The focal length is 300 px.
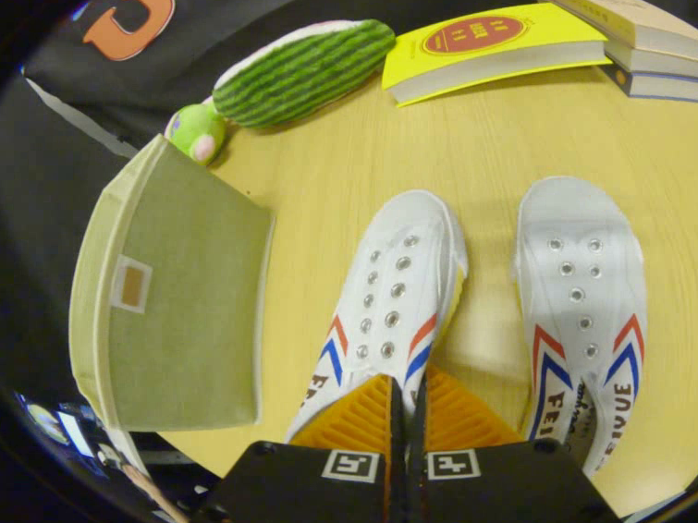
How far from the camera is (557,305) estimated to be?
0.14 metres

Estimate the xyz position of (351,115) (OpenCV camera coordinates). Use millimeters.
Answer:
(-5, -223, 366)

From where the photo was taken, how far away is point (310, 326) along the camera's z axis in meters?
0.28

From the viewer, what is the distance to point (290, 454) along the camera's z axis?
0.07 metres

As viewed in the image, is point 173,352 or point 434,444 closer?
point 434,444

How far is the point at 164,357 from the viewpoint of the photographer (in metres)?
0.20

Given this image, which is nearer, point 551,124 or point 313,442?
point 313,442

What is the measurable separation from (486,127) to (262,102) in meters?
0.30

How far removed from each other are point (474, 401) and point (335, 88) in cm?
42.1

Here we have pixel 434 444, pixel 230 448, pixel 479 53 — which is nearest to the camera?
pixel 434 444

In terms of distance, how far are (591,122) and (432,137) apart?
0.17 m

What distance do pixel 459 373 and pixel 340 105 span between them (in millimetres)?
414

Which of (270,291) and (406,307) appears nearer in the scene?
(406,307)

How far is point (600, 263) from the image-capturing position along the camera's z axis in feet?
0.41

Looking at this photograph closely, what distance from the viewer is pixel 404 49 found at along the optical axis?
0.32 m

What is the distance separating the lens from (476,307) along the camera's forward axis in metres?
0.20

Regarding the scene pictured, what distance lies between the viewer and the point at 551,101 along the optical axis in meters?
0.23

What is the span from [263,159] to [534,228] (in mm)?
393

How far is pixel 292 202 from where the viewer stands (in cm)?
35.1

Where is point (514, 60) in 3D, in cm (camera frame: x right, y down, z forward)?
(16.4, -25.4, 22.0)

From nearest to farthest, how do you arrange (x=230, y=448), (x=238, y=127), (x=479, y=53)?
1. (x=479, y=53)
2. (x=230, y=448)
3. (x=238, y=127)

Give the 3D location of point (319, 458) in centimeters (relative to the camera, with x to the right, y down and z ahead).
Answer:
(-1.2, 6.4, 6.9)

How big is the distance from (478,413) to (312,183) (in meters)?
0.32
